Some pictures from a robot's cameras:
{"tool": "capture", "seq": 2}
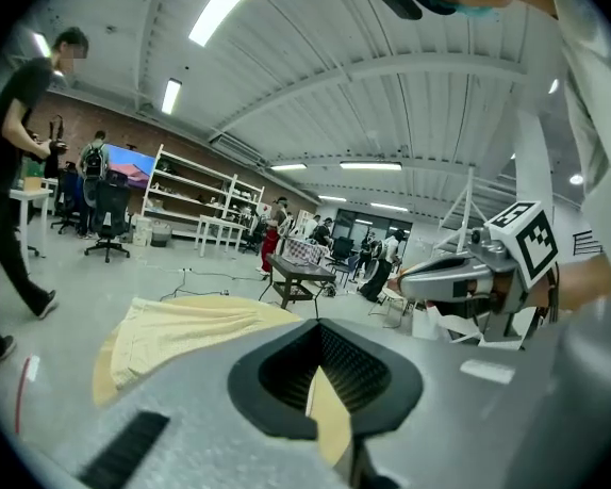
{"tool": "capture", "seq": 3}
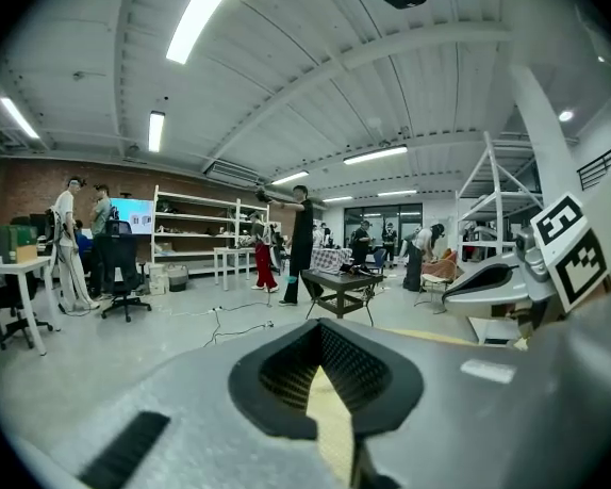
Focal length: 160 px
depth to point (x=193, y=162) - 3.31 m
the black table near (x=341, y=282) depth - 1.26 m
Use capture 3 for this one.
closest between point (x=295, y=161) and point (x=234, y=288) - point (x=234, y=288)
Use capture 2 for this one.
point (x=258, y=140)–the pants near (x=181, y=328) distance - 4.30 m
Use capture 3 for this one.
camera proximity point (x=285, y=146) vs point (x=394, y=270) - point (x=285, y=146)
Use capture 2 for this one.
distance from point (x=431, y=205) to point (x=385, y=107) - 3.44 m
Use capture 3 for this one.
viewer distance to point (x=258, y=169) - 4.16 m
